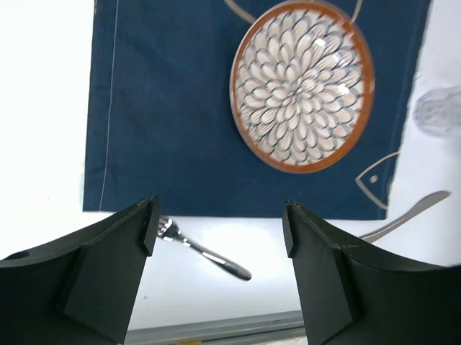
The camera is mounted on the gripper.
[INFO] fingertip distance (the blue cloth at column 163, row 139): 8 in.
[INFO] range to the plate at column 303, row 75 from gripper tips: 11 in.
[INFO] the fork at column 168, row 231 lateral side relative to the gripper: Left.
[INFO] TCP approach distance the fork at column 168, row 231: 3 in.
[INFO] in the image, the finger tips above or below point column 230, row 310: Above.
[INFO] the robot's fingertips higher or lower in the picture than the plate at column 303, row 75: Lower.
